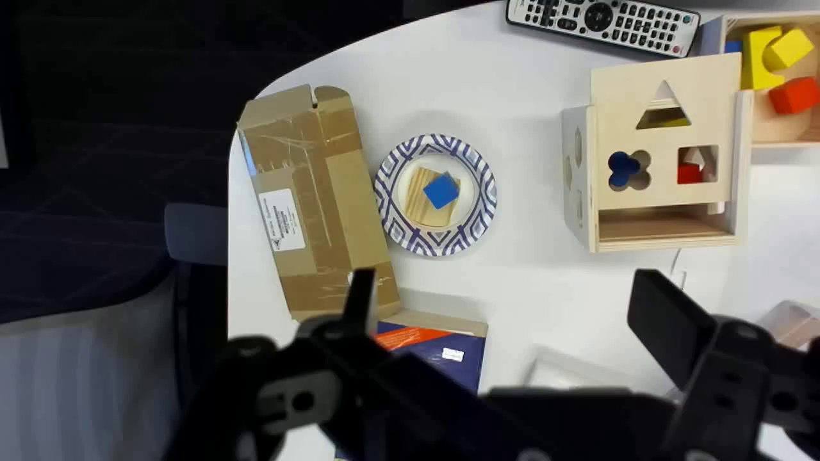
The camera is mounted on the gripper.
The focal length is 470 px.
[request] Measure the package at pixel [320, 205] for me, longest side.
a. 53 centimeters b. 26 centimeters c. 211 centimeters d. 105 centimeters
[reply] b
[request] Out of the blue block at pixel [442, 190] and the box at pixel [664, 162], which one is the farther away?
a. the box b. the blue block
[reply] b
